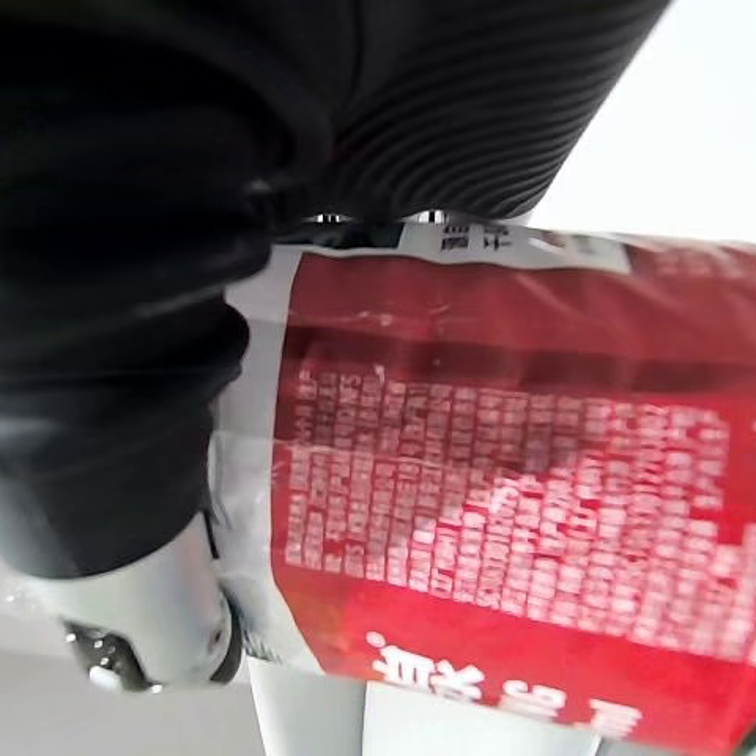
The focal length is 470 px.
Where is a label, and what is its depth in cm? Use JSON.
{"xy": [556, 479], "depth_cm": 6.9}
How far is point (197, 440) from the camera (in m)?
0.06
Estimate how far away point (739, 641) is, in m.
0.07
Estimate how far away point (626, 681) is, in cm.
7.3
